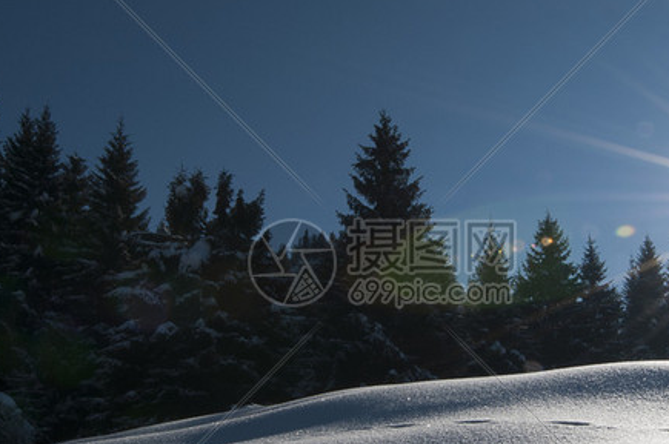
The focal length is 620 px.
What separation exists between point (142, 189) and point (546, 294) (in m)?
18.1

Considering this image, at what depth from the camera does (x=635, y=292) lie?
29298 millimetres

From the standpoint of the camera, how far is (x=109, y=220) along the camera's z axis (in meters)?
23.5

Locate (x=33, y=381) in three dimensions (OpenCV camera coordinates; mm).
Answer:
(-9792, 5310, 20669)

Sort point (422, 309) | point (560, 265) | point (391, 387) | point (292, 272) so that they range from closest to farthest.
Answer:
point (391, 387) → point (422, 309) → point (292, 272) → point (560, 265)

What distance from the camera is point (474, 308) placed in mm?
22100

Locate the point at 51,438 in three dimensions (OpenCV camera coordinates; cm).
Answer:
(-896, 698, 1997)

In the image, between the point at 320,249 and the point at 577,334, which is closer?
the point at 320,249

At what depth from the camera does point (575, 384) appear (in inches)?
248

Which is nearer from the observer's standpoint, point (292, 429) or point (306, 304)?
point (292, 429)

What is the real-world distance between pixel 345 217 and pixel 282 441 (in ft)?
51.8

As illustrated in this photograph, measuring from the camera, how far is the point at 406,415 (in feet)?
19.7

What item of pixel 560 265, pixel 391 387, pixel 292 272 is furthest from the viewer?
pixel 560 265

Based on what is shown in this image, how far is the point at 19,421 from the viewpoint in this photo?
15052 millimetres

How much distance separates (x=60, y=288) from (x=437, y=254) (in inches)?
525

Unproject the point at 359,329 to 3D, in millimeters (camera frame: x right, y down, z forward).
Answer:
(808, 3390, 18929)

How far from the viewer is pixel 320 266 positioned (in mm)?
20945

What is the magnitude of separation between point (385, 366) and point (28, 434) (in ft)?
31.5

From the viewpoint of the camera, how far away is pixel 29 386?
20.7 meters

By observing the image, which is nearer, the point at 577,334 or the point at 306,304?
the point at 306,304

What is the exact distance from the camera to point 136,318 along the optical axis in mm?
21154

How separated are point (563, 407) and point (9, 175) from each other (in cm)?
2361

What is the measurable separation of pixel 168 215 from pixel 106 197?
411cm
